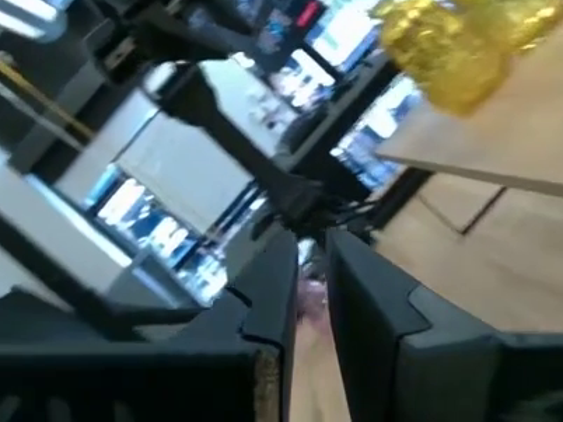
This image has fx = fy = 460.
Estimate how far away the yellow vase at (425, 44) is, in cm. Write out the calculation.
Actual size ≈ 11.0 cm
Edge pixels: (376, 7), (489, 94)
Apparent size = √((489 - 376)² + (94 - 7)²) = 143 px
Distance from the camera = focal length × actual size / apparent size = 460 × 11.0 / 143 = 35.4 cm
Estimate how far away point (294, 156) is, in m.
1.201
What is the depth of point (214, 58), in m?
0.393
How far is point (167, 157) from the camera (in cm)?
365.4
